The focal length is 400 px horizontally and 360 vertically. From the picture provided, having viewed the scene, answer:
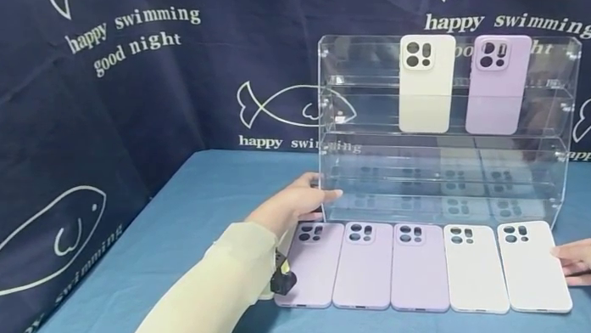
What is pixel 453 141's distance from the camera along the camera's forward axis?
76.5 cm

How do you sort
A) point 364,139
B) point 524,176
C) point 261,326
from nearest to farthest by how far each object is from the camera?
point 261,326 → point 524,176 → point 364,139

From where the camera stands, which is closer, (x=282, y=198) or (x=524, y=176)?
(x=282, y=198)

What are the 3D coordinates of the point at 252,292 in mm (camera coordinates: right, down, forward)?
(-44, 150, 450)

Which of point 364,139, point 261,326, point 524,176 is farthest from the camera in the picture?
point 364,139

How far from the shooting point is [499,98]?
52.1cm

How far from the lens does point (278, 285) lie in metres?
0.51

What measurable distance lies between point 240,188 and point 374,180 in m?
0.27

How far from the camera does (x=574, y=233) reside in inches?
21.43

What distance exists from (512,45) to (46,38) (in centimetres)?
59.2

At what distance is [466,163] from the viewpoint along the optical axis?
0.70 m

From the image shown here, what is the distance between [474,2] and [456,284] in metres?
0.45

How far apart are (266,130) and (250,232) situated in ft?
1.31

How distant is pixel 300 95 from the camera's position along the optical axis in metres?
0.76

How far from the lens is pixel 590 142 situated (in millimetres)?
651

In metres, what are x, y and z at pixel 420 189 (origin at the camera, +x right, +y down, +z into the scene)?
(0.213, 0.045, 0.662)

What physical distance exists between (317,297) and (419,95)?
0.34 meters

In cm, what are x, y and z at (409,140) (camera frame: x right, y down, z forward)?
(23.0, -5.9, 78.3)

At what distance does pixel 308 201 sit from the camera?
545 millimetres

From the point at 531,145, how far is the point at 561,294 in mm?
315

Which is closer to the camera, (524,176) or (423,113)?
(423,113)

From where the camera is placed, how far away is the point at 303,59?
2.299 feet
